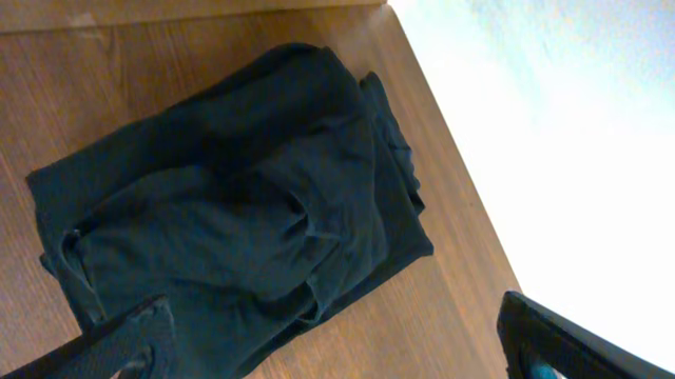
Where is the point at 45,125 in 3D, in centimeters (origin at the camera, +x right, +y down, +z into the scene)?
(-24.7, -5.5, 28.7)

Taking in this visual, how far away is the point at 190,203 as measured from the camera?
25.8cm

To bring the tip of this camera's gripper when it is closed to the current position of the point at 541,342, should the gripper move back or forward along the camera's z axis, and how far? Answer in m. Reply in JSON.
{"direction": "back", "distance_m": 0.019}

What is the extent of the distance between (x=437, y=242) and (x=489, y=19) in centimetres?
31.2

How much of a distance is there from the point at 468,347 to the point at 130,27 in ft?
1.842

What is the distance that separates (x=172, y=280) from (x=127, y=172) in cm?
8.5

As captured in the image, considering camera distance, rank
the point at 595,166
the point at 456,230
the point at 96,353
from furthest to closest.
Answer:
the point at 456,230 > the point at 595,166 > the point at 96,353

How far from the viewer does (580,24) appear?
386mm

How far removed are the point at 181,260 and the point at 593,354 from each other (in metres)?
0.246

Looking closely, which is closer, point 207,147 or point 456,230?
point 207,147

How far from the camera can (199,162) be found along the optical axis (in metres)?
0.271

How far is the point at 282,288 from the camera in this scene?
0.275 m

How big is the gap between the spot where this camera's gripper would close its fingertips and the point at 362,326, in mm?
323

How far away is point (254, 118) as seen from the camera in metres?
0.293

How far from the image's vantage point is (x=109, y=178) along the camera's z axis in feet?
0.792

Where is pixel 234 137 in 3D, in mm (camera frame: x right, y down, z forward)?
(-86, -44, 284)

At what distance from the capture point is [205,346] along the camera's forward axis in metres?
0.248

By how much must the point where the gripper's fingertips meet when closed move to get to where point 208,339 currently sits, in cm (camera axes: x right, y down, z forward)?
(-9.4, 7.6, 15.5)

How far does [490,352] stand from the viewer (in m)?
0.492

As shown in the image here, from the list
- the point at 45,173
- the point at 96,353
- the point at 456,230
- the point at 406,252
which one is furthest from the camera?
the point at 456,230

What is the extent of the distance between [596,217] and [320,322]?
1.252ft

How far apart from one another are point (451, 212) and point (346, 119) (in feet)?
0.877

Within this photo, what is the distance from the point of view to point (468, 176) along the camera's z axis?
558 mm

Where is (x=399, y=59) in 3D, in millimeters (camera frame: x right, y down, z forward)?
(96, -206, 538)

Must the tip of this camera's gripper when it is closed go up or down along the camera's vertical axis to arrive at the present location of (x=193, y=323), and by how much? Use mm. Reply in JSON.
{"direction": "down", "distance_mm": 63}

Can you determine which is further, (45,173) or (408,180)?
(408,180)

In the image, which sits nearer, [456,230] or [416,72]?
[456,230]
